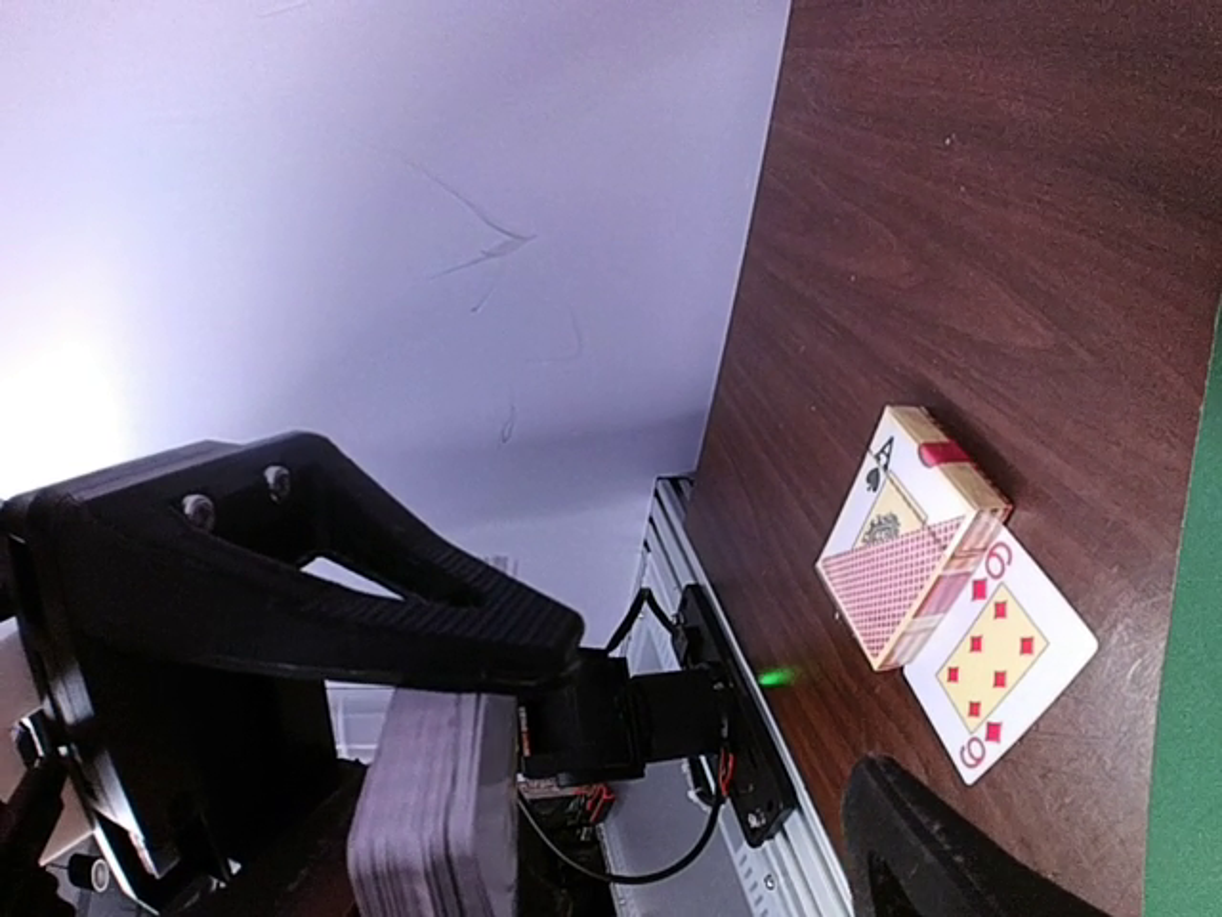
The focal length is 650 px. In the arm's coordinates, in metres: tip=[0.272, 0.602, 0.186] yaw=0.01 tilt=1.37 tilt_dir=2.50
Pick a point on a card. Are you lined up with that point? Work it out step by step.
Card: pixel (1012, 644)
Going straight down, the gripper lands at: (1176, 666)
Error right in the image: about -0.069 m
Error up in the image: about 0.007 m
Image right, in the arm's axes = (cos(yaw), sin(yaw)) = (cos(0.01), sin(0.01)) = (1.000, 0.010)
Image up, in the arm's axes = (-sin(yaw), cos(yaw)) = (-0.010, 1.000)
Move = error right * image right + error up * image up = -0.069 * (1.000, 0.010) + 0.007 * (-0.010, 1.000) = (-0.069, 0.006) m
Goal = tip + move = (0.272, 0.602) + (-0.069, 0.006) = (0.203, 0.608) m
Distance to move = sqrt((-0.069)^2 + 0.006^2) = 0.069 m
Lined up (within 0.02 m)? 0.069 >= 0.02, so no
